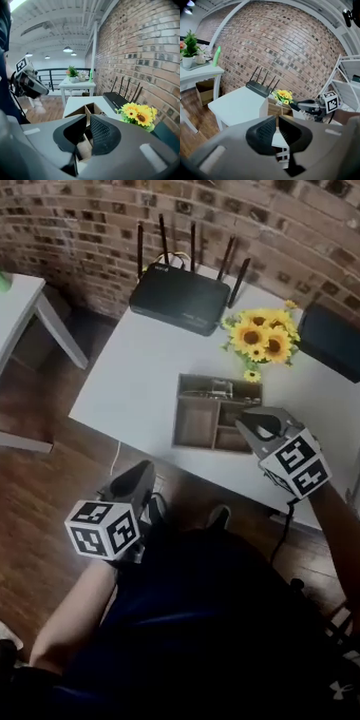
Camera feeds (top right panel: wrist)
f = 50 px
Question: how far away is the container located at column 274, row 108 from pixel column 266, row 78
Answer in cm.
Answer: roughly 48.3 centimetres

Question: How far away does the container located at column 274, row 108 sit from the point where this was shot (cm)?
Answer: The container located at column 274, row 108 sits about 29.2 centimetres away.

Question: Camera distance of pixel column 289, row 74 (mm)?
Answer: Estimated at 640 millimetres.

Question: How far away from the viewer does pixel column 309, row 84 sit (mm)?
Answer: The depth is 634 millimetres.

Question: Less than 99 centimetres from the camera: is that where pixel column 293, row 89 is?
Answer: yes

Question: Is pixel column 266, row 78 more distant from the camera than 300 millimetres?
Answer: yes

